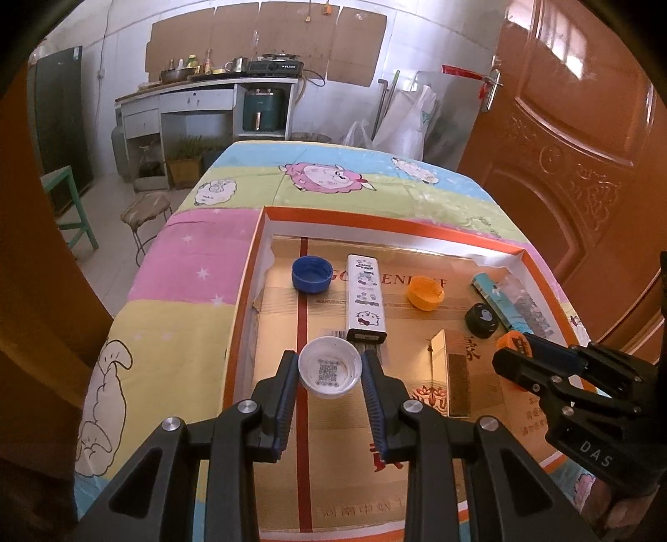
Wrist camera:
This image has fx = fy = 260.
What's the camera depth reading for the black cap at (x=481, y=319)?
180 mm
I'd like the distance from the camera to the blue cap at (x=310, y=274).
187 mm
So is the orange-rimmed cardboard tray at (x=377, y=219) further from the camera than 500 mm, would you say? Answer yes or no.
No
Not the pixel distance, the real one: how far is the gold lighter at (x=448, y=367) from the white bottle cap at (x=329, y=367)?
76 mm
